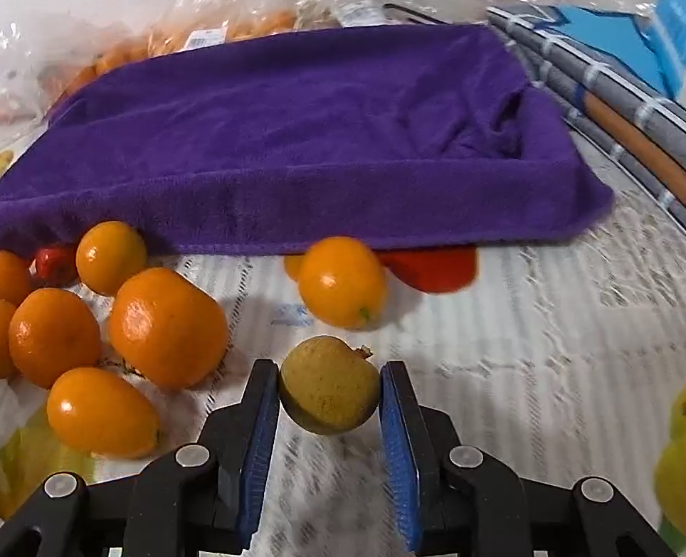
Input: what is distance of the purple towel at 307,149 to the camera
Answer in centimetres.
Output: roughly 24.2 cm
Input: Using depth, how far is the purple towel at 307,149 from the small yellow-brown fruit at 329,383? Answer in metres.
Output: roughly 0.170 m
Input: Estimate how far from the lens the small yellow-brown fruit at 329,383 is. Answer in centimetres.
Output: roughly 10.6 cm
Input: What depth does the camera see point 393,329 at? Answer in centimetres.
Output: roughly 16.2 cm
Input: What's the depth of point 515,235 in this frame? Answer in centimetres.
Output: roughly 17.2 cm
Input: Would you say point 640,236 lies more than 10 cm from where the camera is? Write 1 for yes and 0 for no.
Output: 1
